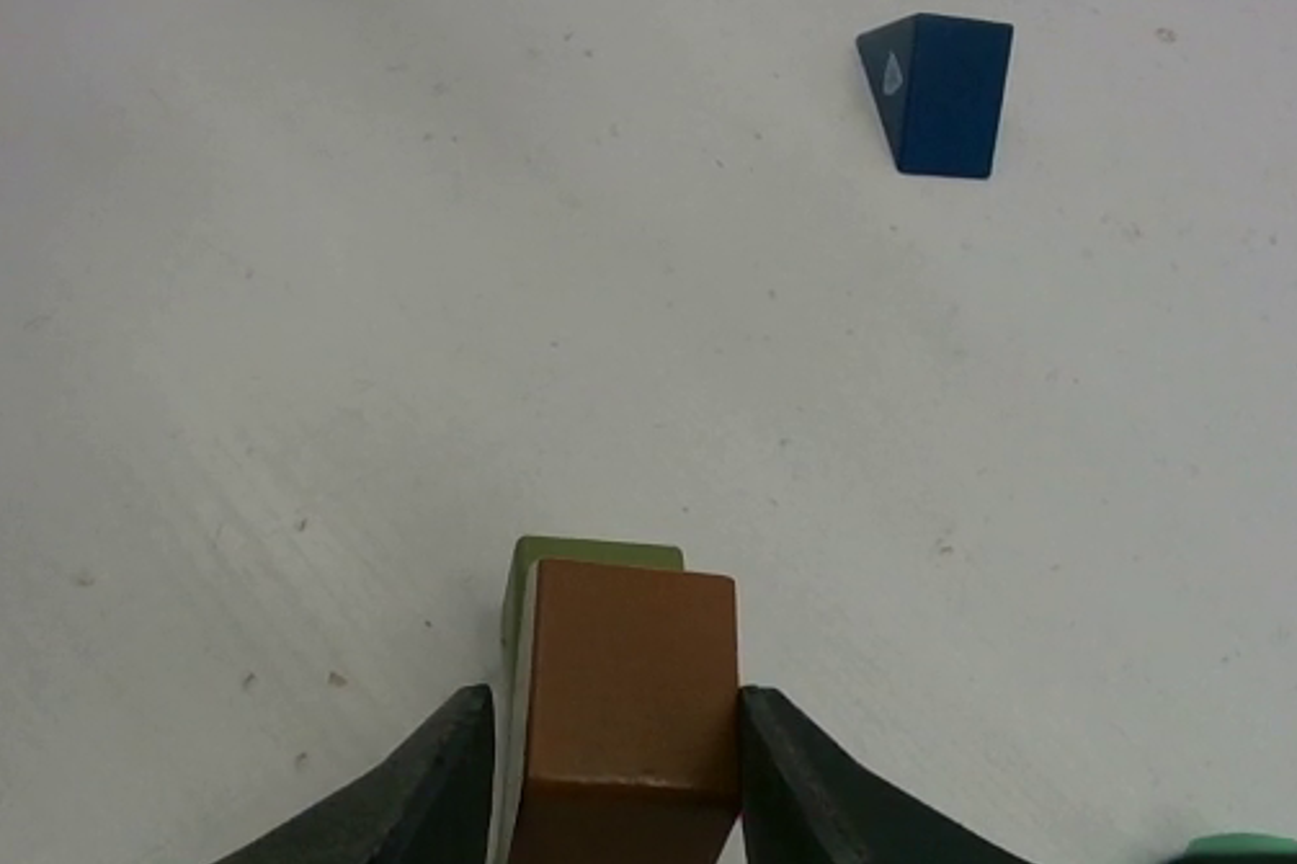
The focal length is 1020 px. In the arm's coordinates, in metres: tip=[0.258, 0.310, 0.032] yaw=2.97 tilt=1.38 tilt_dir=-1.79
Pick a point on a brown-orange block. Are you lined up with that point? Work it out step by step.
Brown-orange block: pixel (622, 705)
Going straight down, the gripper lands at: (622, 687)
Gap right in the picture ~ -0.001 m
Gap up in the picture ~ -0.005 m
Picture right, in the arm's axes = (cos(yaw), sin(yaw)) = (cos(2.97), sin(2.97)) = (-0.985, 0.171)
Picture up, in the arm's axes = (-sin(yaw), cos(yaw)) = (-0.171, -0.985)
Move = gap right * picture right + gap up * picture up = -0.001 * (-0.985, 0.171) + (-0.005) * (-0.171, -0.985) = (0.002, 0.005) m
New position = tip + move = (0.258, 0.310) + (0.002, 0.005) = (0.260, 0.315) m
Distance to move = sqrt(0.002**2 + 0.005**2) = 0.005 m
Lined up (within 0.02 m)? 0.005 < 0.02, so yes
